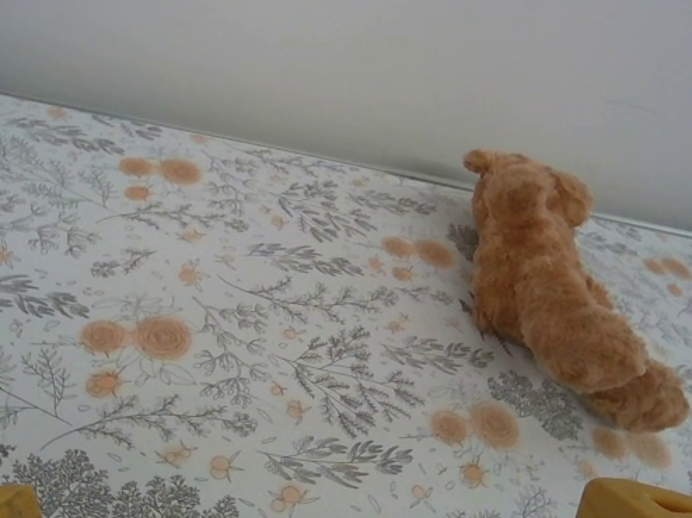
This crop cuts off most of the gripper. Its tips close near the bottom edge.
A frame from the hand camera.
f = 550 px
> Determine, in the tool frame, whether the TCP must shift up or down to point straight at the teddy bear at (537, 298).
down
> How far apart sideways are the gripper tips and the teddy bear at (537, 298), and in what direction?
179 mm right
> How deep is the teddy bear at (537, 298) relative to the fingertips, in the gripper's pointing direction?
about 316 mm
